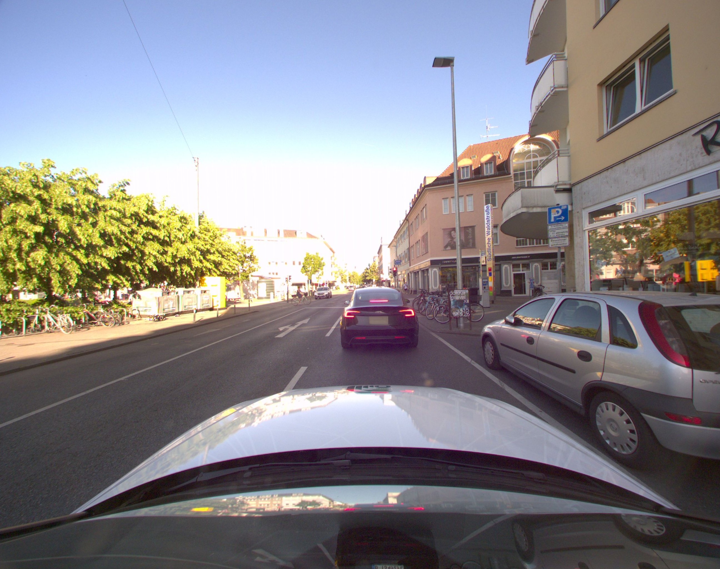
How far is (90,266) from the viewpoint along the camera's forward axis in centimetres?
1225

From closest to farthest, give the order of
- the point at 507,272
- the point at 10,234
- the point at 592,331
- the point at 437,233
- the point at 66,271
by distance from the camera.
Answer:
the point at 592,331 → the point at 10,234 → the point at 66,271 → the point at 507,272 → the point at 437,233

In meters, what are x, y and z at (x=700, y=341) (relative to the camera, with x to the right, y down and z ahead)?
(2.71, 0.47, 2.18)

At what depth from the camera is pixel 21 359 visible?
666cm

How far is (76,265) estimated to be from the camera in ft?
35.5

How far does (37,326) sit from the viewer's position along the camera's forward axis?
1019 centimetres

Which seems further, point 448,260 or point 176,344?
point 448,260

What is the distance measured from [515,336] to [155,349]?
28.6ft

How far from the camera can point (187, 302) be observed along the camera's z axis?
53.6ft

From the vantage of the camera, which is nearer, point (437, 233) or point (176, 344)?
point (176, 344)

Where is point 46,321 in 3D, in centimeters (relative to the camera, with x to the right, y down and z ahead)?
(-1245, 147, 1053)

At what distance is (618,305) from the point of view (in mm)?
2481

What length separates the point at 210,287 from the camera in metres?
19.6

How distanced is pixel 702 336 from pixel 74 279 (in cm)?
1740

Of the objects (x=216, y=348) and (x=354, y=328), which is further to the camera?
(x=216, y=348)

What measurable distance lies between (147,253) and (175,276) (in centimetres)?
460

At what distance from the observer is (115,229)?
12.0 meters

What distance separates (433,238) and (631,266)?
66.6 ft

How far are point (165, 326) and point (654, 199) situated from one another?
18.8 meters

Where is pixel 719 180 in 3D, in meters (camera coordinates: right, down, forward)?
(6.63, -1.89, 5.05)

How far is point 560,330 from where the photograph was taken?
308 cm

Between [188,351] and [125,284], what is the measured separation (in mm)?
9379

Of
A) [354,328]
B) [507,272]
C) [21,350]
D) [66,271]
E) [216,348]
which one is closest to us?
[354,328]
